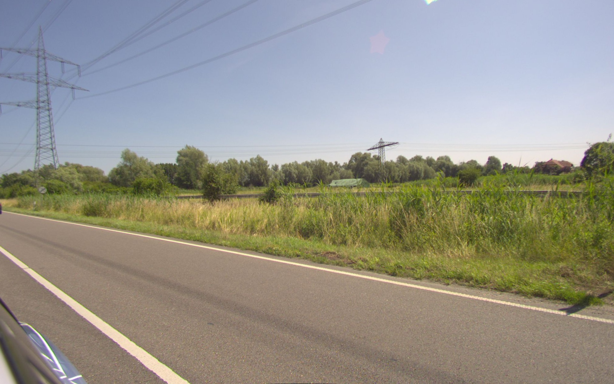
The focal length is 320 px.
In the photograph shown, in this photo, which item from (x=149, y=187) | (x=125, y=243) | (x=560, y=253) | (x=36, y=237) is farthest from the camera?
(x=149, y=187)

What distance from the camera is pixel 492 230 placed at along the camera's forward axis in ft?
23.1

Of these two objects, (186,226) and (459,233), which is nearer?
(459,233)

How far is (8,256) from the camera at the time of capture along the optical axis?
8.02 metres

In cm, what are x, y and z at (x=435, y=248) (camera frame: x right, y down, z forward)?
(315, 131, 751)

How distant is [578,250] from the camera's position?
6.00 m

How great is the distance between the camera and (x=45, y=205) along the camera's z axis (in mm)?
31519

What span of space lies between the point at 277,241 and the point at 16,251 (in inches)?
285

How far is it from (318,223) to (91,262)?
6576 mm

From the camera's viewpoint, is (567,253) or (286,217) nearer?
(567,253)

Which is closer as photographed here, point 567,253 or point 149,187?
point 567,253

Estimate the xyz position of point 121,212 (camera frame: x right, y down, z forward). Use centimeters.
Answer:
(-1152, 131, 2031)

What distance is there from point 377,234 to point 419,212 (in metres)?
1.33

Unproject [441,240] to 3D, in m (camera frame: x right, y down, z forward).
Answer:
(3.33, 1.15, 7.63)

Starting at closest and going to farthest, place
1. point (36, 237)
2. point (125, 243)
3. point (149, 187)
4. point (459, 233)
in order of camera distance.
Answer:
point (459, 233)
point (125, 243)
point (36, 237)
point (149, 187)

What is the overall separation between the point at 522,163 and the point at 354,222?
180 inches

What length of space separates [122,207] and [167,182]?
576 inches

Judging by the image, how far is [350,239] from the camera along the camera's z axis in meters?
8.91

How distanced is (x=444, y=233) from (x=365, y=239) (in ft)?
6.47

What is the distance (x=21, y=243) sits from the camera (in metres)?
10.3

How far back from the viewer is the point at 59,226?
16.6 m

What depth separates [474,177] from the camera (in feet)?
241

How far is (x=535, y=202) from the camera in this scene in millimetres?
7571
